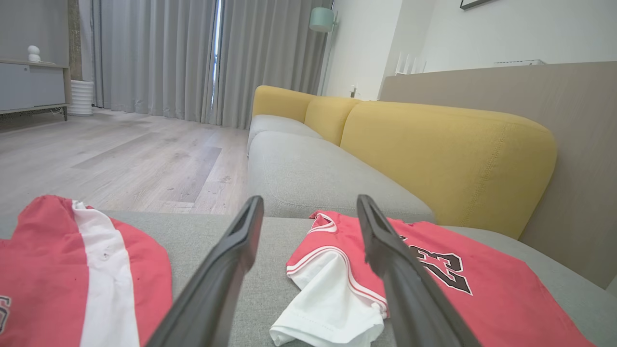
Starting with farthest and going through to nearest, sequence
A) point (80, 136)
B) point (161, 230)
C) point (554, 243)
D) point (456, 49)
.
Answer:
point (80, 136)
point (456, 49)
point (554, 243)
point (161, 230)

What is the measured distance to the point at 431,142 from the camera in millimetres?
869

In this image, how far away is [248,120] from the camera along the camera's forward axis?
347.7 cm

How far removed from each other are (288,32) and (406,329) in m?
3.822

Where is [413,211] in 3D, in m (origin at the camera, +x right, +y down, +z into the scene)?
(0.319, 0.082, 0.714)

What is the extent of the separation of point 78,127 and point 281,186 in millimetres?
2418

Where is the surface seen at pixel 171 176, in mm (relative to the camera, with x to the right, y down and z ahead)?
(-832, -49, 1420)

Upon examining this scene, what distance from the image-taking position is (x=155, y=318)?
194mm

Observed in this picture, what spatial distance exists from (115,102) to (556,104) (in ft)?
13.603

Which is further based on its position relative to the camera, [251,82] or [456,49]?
[251,82]

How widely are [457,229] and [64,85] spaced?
10.203 feet

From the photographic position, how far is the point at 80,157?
139.9 cm

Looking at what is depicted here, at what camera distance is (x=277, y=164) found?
0.843 metres

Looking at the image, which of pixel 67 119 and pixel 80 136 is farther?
pixel 67 119

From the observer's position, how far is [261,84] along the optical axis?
3360 mm

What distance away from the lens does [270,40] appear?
125.93 inches

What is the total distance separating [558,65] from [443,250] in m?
0.895

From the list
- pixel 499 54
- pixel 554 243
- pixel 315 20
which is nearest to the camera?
pixel 554 243

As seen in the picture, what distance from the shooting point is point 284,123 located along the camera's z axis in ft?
6.749

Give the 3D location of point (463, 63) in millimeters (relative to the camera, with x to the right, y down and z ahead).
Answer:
(970, -758, 1439)

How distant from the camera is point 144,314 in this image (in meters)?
0.193

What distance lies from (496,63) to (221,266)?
171.0cm

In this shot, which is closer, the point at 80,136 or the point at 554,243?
the point at 554,243
